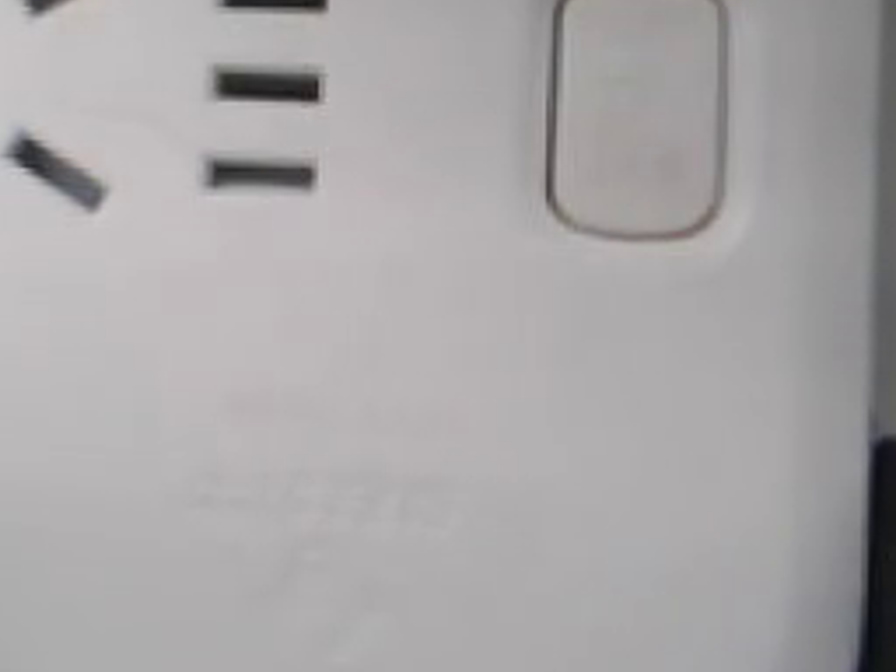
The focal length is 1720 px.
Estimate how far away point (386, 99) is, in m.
0.115
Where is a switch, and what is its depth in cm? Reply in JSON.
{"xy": [635, 134], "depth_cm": 11.3}
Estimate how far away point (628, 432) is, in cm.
11.0
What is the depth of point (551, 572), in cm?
10.9
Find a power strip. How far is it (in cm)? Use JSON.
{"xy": [348, 442], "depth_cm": 11.1}
